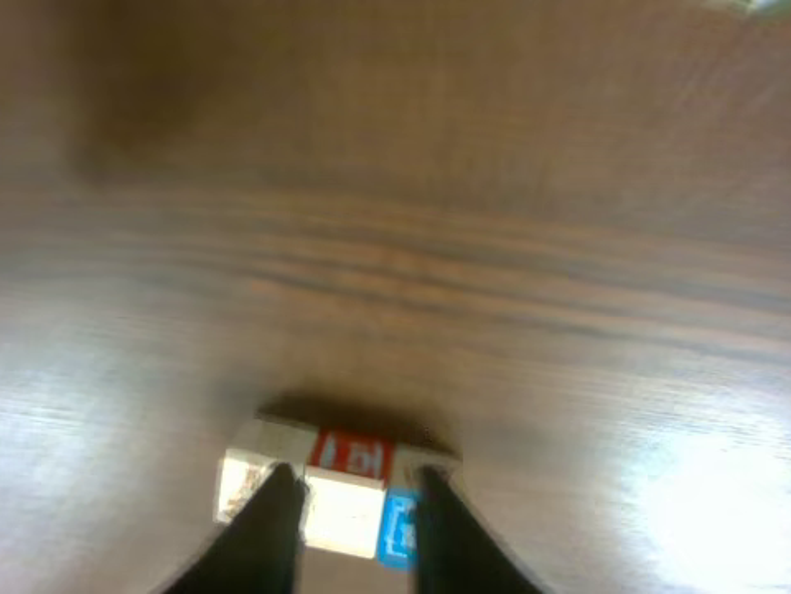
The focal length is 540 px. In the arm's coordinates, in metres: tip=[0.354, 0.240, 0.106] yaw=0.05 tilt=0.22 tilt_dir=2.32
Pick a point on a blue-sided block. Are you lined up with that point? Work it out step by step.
Blue-sided block: at (396, 551)
Going straight down, the gripper lands at: (397, 315)
Offset right in the image ≈ 0.004 m
Offset up in the image ≈ -0.080 m
Image right, in the arm's axes = (cos(yaw), sin(yaw)) = (cos(0.05), sin(0.05)) = (0.999, 0.050)
Image up, in the arm's axes = (-sin(yaw), cos(yaw)) = (-0.050, 0.999)
Move = offset right × image right + offset up × image up = 0.004 × (0.999, 0.050) + (-0.080) × (-0.050, 0.999) = (0.008, -0.080) m
New position = tip + move = (0.354, 0.240) + (0.008, -0.080) = (0.362, 0.160) m
Length of the move = √(0.008² + (-0.080)²) = 0.080 m
Lined up (within 0.02 m)? 0.080 ≥ 0.02, so no
